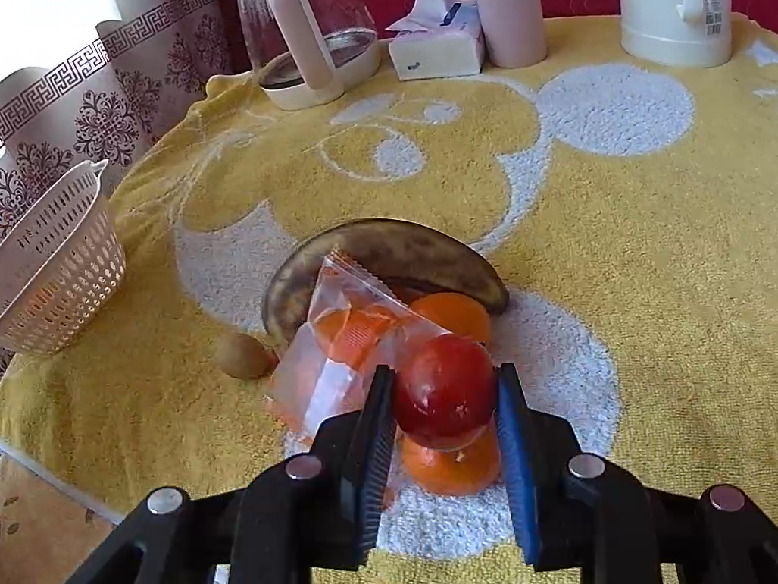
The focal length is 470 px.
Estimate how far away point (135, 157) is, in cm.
65.3
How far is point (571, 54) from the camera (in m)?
0.447
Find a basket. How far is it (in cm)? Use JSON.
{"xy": [59, 263], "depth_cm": 23.0}
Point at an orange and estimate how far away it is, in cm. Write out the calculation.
Pixel: (454, 311)
Edge pixels: (421, 297), (490, 327)
Span in pixels = sqrt((490 - 421)^2 + (327 - 297)^2) = 75 px
Actual span ≈ 3.3 cm
Depth = focal length * actual span / span in pixels = 470 * 3.3 / 75 = 20.7 cm
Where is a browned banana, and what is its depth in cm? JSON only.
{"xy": [404, 253], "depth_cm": 20.4}
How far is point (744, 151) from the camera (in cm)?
27.9
